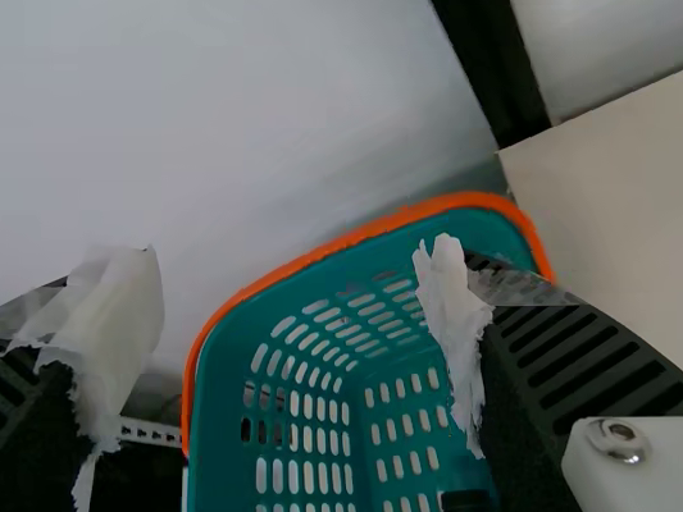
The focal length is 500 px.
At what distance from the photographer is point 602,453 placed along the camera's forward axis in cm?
6.6

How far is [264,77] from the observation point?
1.239ft

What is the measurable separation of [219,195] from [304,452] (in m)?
0.252

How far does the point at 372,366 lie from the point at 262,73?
0.307 m

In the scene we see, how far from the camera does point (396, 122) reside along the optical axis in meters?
0.428

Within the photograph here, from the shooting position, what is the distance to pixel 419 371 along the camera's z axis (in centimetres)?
50.6

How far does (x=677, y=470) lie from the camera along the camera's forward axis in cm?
6.4

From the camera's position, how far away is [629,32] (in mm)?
380

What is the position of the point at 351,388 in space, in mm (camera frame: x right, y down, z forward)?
(10, 139, 522)

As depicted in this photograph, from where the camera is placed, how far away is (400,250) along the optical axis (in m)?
0.376

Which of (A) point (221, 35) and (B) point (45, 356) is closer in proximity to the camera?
(B) point (45, 356)

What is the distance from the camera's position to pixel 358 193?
0.503 meters

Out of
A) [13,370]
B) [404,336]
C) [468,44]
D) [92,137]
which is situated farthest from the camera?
[404,336]

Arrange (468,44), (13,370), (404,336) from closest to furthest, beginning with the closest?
(13,370), (468,44), (404,336)

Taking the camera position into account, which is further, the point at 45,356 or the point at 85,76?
the point at 85,76

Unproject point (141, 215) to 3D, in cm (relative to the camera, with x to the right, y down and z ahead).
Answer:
(-20.2, -4.1, 49.7)

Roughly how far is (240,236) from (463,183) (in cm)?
24.0

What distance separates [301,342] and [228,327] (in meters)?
0.080

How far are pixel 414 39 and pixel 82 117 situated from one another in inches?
10.38

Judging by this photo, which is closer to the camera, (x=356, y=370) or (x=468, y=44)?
(x=468, y=44)

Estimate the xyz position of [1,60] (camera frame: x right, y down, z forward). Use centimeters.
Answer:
(-23.8, -13.7, 34.1)

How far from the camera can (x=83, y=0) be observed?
313 mm

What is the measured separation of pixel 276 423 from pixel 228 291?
0.839 feet
